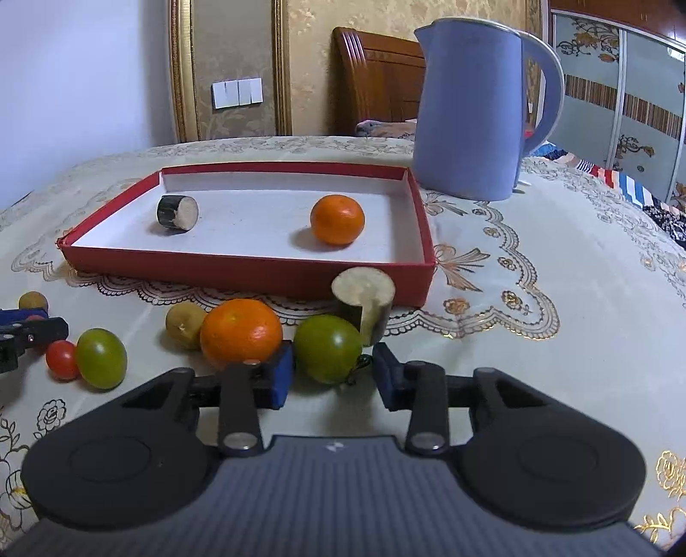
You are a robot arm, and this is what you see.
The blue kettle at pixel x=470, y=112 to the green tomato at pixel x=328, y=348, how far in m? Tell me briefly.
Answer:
Roughly 0.331 m in a straight line.
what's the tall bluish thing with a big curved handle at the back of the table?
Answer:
It's a pitcher or kettle.
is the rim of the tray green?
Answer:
No, it's red.
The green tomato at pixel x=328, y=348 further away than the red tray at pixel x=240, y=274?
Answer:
no
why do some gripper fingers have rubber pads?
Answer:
Rubber adds friction, so objects are less likely to slip out of the grip.
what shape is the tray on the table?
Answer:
Rectangular, with low sides.
